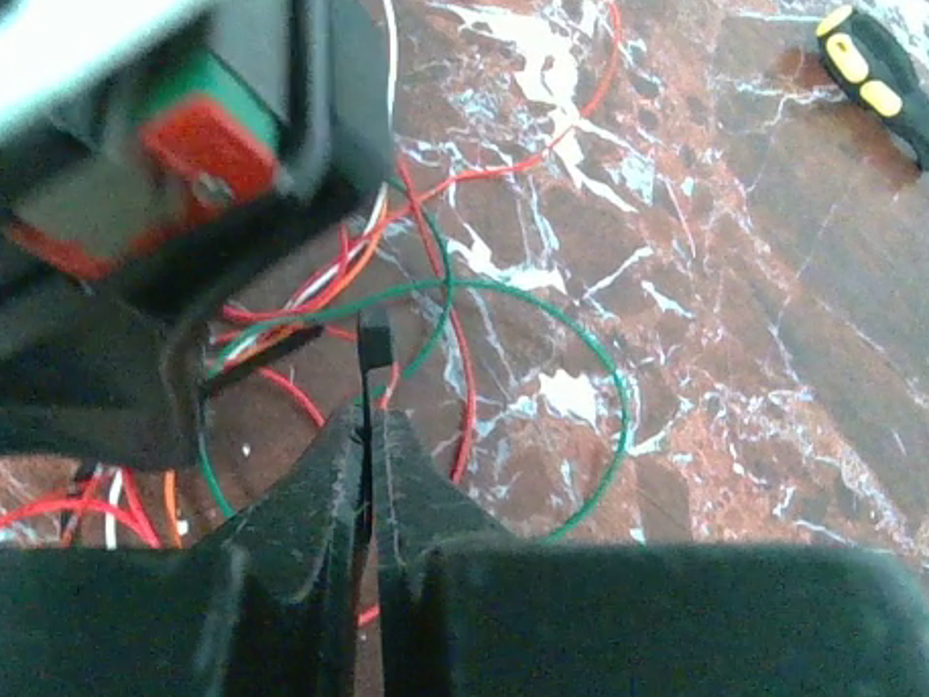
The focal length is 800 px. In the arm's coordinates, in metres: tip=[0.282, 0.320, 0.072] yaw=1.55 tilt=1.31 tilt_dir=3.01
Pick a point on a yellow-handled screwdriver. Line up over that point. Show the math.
Yellow-handled screwdriver: at (864, 57)
Spot straight below the gripper: (345, 423)
Error right in the image ≈ 0.243 m
Error up in the image ≈ 0.198 m
Image right, in the arm's axes = (cos(yaw), sin(yaw)) = (cos(1.55), sin(1.55)) = (0.021, 1.000)
Image up, in the arm's axes = (-sin(yaw), cos(yaw)) = (-1.000, 0.021)
Move = error right × image right + error up × image up = 0.243 × (0.021, 1.000) + 0.198 × (-1.000, 0.021) = (-0.193, 0.247) m
New position = tip + move = (0.282, 0.320) + (-0.193, 0.247) = (0.089, 0.567) m
Length of the move = √((-0.193)² + 0.247²) = 0.313 m
Lined up to begin with (within 0.02 m)? 0.313 ≥ 0.02, so no
